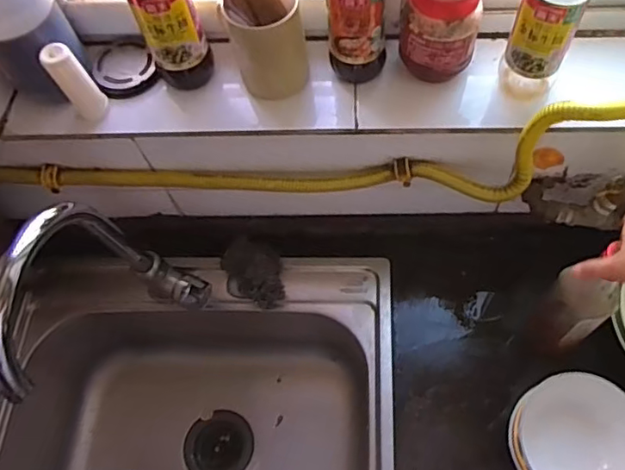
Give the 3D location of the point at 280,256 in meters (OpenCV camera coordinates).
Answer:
(-0.045, 0.033, 0.831)

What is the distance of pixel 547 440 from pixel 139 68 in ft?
2.084

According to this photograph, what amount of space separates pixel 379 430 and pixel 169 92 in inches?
19.24

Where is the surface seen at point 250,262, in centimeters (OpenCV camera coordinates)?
(-8.3, 3.9, 78.8)

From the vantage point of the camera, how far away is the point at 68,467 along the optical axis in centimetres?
88.4

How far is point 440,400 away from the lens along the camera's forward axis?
0.722 m

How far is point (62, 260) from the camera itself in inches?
33.44

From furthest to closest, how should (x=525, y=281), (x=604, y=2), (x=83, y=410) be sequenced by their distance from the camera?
(x=83, y=410) > (x=525, y=281) > (x=604, y=2)

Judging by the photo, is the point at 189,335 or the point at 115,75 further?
the point at 189,335

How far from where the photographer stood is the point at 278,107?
2.155 ft

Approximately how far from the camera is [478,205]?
0.782m

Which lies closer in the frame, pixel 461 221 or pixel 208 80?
pixel 208 80

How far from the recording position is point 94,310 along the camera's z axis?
2.802ft

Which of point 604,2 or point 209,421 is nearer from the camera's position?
point 604,2

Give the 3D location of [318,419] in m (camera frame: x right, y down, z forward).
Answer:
(0.012, 0.305, 0.919)

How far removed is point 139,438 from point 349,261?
449 millimetres

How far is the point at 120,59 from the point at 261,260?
308 millimetres

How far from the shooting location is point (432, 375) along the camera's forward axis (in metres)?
0.741

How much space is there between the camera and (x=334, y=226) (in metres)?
0.823

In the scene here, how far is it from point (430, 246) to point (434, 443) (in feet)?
0.900

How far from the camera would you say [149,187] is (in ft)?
2.520

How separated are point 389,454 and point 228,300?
31.1 cm

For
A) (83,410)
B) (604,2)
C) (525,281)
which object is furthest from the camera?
(83,410)
